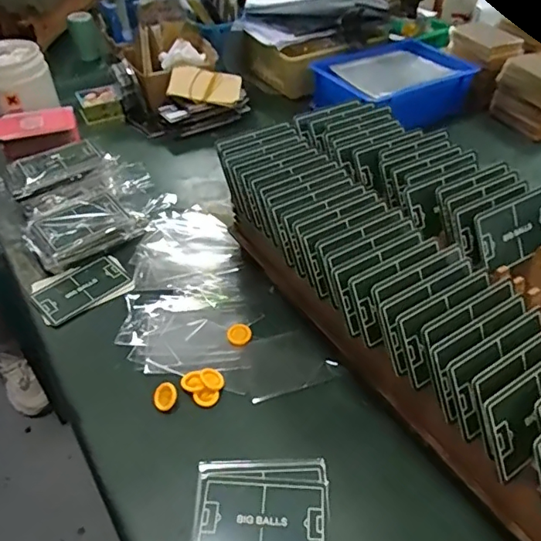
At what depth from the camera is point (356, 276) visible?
1.126ft

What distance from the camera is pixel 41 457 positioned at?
1.139m

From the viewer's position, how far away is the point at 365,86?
2.418 feet

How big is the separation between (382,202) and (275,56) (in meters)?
0.436

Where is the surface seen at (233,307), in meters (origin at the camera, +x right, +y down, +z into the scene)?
(-0.034, 0.034, 0.464)

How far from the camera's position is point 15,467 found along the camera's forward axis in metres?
1.123

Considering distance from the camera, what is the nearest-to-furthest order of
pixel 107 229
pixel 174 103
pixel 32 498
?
pixel 107 229 → pixel 174 103 → pixel 32 498

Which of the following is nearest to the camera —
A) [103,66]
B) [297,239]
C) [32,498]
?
[297,239]

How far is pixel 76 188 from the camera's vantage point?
0.552 meters

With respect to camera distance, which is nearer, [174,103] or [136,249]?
[136,249]

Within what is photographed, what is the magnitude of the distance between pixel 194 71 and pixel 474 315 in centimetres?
54.8

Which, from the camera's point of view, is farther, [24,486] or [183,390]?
[24,486]

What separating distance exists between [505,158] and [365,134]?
0.241 meters

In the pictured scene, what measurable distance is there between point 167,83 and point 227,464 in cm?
53.6

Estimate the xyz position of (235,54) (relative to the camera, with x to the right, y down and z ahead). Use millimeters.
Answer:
(-55, -336, 789)

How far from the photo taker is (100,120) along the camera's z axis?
0.741 meters

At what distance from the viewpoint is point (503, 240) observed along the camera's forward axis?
396 mm

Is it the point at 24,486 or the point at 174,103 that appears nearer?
the point at 174,103

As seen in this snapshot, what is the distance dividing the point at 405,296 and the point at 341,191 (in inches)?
4.80

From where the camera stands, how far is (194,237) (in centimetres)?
56.0

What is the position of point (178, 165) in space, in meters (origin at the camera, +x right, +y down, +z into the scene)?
(-0.120, -0.137, 0.661)

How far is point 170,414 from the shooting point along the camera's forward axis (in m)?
0.389

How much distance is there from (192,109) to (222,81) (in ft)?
0.216
